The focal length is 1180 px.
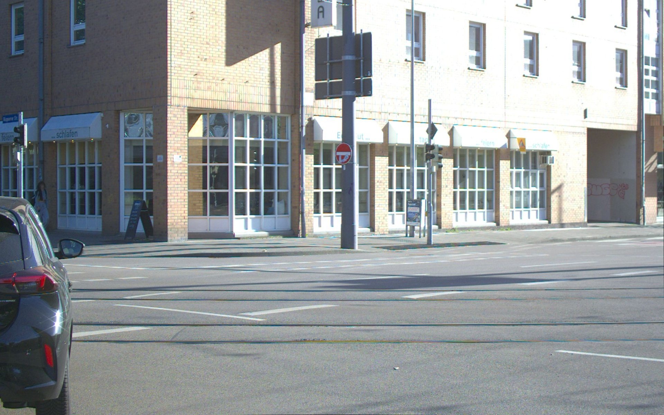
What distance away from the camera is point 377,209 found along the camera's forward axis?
4061 centimetres

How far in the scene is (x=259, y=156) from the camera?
44880 mm

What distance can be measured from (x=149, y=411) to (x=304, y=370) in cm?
206

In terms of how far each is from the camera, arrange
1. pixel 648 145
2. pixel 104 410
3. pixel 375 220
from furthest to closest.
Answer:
pixel 648 145
pixel 375 220
pixel 104 410

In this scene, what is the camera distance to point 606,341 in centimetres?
1175

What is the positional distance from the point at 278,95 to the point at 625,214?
989 inches

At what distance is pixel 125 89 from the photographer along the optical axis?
35.8 m

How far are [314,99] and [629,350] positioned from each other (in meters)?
27.2

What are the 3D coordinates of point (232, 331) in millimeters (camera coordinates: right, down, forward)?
(-1034, 1352, 12587)

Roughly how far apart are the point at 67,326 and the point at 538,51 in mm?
43385

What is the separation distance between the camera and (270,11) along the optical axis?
36.4m

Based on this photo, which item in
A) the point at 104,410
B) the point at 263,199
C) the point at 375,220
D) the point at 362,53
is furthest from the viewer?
the point at 263,199

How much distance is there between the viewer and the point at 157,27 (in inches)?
1355

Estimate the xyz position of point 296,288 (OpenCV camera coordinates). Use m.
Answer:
(-0.50, 1.28, 17.86)

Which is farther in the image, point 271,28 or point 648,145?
point 648,145

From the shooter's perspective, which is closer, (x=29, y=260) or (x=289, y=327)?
(x=29, y=260)

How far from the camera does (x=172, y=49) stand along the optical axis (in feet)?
111

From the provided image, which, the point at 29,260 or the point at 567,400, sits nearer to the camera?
the point at 29,260

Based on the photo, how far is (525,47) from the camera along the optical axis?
154ft

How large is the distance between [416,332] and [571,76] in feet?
128

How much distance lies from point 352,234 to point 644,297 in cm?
2322

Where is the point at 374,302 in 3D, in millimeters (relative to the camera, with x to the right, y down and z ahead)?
(594, 1315, 15863)

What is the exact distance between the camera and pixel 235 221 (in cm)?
3595
